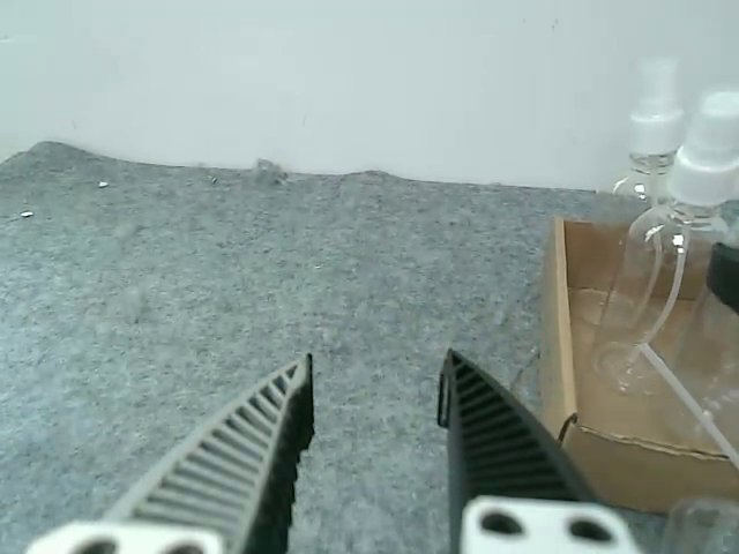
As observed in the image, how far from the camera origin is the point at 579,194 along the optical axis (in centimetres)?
44.3

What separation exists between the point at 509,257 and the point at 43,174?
0.430 metres

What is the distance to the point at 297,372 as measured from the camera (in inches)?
4.59

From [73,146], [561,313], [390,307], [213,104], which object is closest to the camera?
[561,313]

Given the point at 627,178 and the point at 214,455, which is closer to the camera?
the point at 214,455

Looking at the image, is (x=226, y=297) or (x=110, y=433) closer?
(x=110, y=433)

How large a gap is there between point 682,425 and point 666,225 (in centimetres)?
10.3

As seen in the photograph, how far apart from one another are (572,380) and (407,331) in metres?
0.118

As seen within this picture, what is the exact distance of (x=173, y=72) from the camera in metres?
0.460

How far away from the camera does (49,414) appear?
0.900 feet

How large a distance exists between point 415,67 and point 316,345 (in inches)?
9.70

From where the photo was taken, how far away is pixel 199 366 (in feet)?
0.979

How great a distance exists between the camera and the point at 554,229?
0.304 metres

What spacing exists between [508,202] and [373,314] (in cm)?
17.8

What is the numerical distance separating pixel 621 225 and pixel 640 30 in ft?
0.610

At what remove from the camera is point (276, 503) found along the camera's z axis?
85 millimetres

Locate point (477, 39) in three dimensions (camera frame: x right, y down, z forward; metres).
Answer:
(0.083, -0.183, 0.397)

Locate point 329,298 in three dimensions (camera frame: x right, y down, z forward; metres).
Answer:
(-0.025, 0.012, 0.340)

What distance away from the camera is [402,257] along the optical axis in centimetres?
37.5

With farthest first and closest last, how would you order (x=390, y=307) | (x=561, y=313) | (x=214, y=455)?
(x=390, y=307) → (x=561, y=313) → (x=214, y=455)

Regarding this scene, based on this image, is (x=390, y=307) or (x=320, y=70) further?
(x=320, y=70)

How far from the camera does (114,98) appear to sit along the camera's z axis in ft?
1.596

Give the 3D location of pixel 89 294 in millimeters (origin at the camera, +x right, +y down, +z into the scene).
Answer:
(-188, 10, 354)
